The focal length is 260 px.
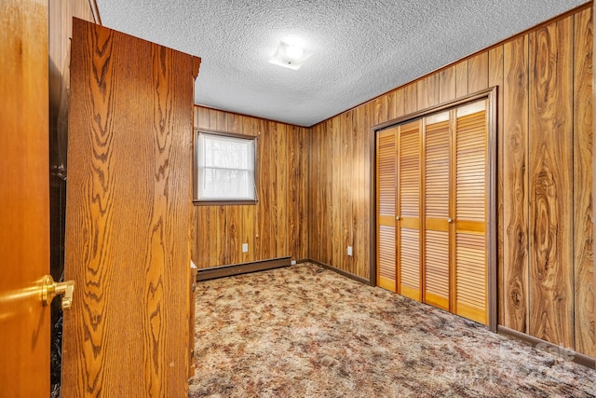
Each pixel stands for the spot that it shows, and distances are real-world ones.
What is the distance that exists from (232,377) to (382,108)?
316 centimetres

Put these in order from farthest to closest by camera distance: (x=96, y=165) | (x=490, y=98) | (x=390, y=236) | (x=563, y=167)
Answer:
1. (x=390, y=236)
2. (x=490, y=98)
3. (x=563, y=167)
4. (x=96, y=165)

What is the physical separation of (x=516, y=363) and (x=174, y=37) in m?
3.51

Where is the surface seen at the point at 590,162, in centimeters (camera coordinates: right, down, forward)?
(199, -25, 177)

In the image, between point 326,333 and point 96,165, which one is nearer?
point 96,165

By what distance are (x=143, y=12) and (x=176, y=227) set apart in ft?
5.47

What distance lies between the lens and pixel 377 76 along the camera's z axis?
9.13 ft

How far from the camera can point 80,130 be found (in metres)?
1.02

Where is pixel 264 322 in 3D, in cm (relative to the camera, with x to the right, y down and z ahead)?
(-31, 114, 242)

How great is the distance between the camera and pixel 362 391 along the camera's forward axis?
1551 mm

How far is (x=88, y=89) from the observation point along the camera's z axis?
1035 millimetres

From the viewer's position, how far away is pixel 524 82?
206cm

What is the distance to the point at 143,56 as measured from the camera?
1133 mm

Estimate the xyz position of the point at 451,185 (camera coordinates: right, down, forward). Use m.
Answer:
(1.50, -0.13, 2.56)

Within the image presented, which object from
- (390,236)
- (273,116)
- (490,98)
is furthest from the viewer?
(273,116)

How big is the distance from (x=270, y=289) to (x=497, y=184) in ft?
8.63

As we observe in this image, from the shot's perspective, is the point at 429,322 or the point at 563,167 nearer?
the point at 563,167

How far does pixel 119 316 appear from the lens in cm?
107

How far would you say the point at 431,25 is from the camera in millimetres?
1945

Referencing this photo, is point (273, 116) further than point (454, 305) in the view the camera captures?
Yes

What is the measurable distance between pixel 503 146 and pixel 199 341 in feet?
9.67

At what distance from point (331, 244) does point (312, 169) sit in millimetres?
1362

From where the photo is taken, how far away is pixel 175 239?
1.18 meters
